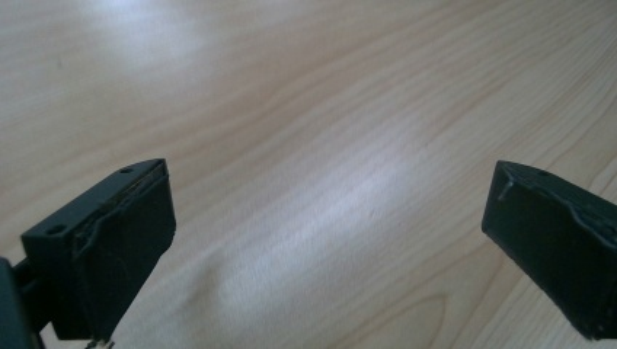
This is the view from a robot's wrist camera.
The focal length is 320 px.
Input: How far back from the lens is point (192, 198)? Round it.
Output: Approx. 14 cm.
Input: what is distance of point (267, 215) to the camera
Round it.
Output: Approx. 14 cm.
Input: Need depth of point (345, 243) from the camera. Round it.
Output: Approx. 13 cm.
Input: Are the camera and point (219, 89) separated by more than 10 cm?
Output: Yep.
